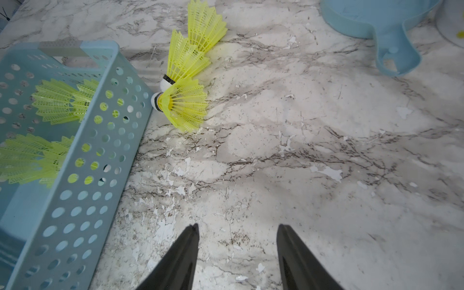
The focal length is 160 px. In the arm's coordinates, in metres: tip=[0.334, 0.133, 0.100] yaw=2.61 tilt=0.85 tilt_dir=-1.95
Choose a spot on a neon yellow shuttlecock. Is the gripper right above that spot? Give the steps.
Neon yellow shuttlecock: at (52, 96)
Going straight down, the gripper lands at: (248, 225)
Error right in the image: about -0.270 m
Error up in the image: about 0.155 m
Image right, in the arm's axes = (cos(yaw), sin(yaw)) = (cos(2.61), sin(2.61)) = (-0.862, 0.507)
Image up, in the arm's axes = (-sin(yaw), cos(yaw)) = (-0.507, -0.862)
Move = error right * image right + error up * image up = -0.270 * (-0.862, 0.507) + 0.155 * (-0.507, -0.862) = (0.154, -0.271) m
Target = tip + move = (0.334, 0.133) + (0.154, -0.271) = (0.488, -0.138) m
Distance to move = sqrt(0.154^2 + (-0.271)^2) = 0.312 m
Lined up (within 0.02 m)? 0.312 >= 0.02, so no
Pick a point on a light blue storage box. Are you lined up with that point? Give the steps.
Light blue storage box: at (55, 222)
Going straight down, the gripper lands at: (248, 225)
Error right in the image: about -0.163 m
Error up in the image: about 0.004 m
Image right, in the arm's axes = (cos(yaw), sin(yaw)) = (cos(2.61), sin(2.61)) = (-0.862, 0.507)
Image up, in the arm's axes = (-sin(yaw), cos(yaw)) = (-0.507, -0.862)
Move = error right * image right + error up * image up = -0.163 * (-0.862, 0.507) + 0.004 * (-0.507, -0.862) = (0.138, -0.086) m
Target = tip + move = (0.334, 0.133) + (0.138, -0.086) = (0.472, 0.047) m
Distance to move = sqrt(0.138^2 + (-0.086)^2) = 0.163 m
Lined up (within 0.02 m)? 0.163 >= 0.02, so no
